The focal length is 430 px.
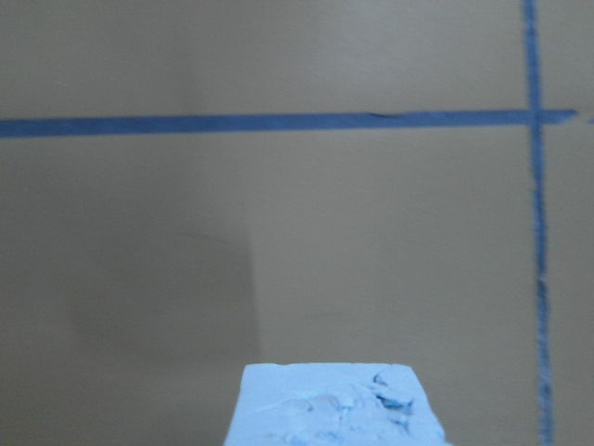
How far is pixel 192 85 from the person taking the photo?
24.3cm

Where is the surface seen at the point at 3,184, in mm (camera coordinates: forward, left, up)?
(226, 155, 22)

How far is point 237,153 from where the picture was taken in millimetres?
247

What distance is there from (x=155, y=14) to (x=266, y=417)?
22.0 centimetres

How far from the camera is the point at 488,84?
0.273m

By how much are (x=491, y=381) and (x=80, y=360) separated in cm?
24.2

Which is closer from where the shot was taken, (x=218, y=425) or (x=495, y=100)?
(x=218, y=425)

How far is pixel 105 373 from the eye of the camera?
0.233 meters

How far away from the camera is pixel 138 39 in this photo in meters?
0.239

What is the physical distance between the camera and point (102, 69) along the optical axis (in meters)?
0.235

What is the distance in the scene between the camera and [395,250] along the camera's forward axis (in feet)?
0.858

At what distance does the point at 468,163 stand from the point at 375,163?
61mm

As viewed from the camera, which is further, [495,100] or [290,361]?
[495,100]

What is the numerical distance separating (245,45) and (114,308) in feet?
0.540

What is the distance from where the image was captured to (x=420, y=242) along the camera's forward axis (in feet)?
0.866

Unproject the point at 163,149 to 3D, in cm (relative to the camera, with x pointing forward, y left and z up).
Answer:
(24.0, 7.4, 4.2)

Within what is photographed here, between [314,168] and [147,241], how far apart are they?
10.3 cm

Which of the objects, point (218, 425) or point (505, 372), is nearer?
point (218, 425)

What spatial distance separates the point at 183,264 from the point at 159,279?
0.050ft

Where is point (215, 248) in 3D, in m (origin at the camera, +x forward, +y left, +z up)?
(0.244, 0.046, -0.013)

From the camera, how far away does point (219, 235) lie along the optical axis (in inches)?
9.62
